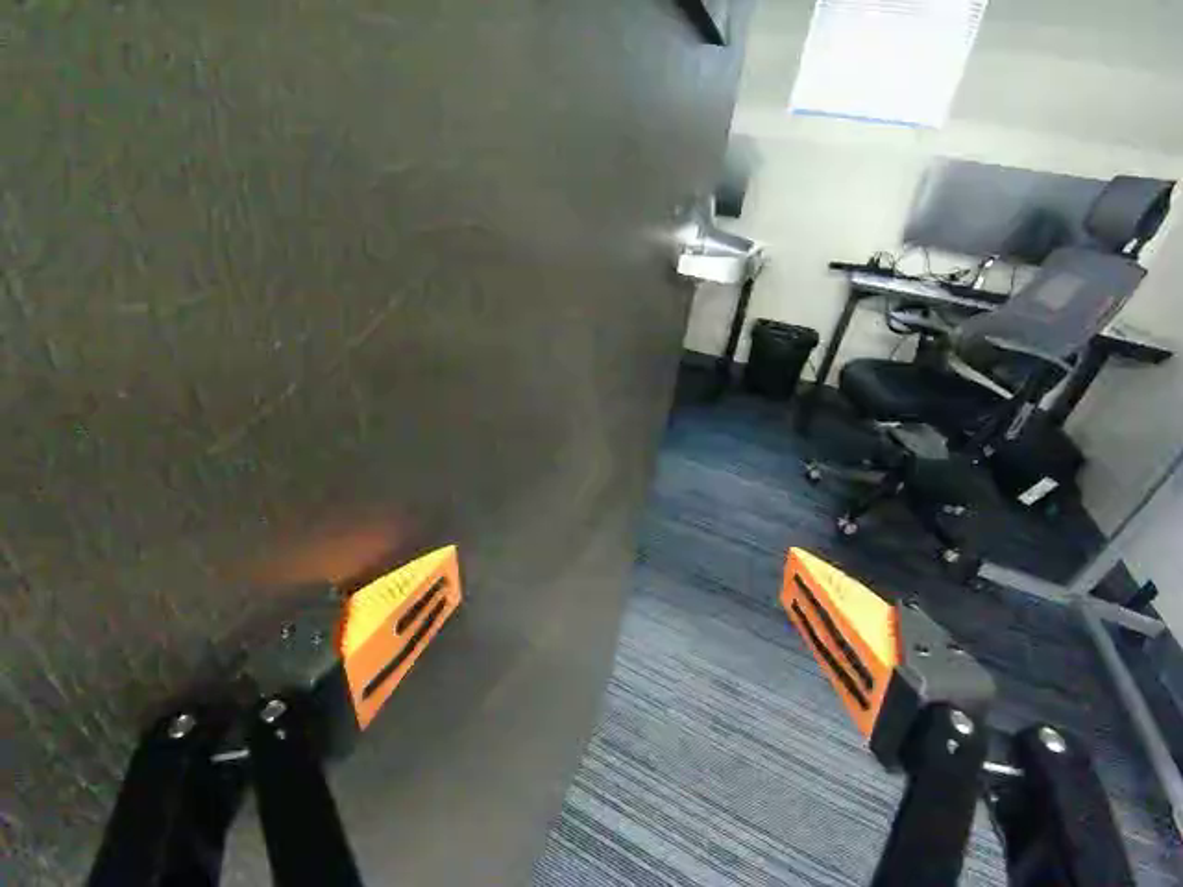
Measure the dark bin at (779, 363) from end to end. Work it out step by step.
Actual size ≈ 43.0 cm
Edge pixels: (773, 398), (787, 324)
Size in the image = √((787 − 773)² + (398 − 324)²) = 75 px
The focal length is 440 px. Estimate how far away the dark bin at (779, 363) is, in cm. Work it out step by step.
Depth = focal length × actual size / size in the image = 440 × 43.0 / 75 = 252.3 cm
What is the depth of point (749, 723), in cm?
103.7
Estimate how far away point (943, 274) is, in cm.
219.8
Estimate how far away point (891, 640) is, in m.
0.126
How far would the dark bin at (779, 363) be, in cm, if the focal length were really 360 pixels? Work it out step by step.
Depth = focal length × actual size / size in the image = 360 × 43.0 / 75 = 206.4 cm
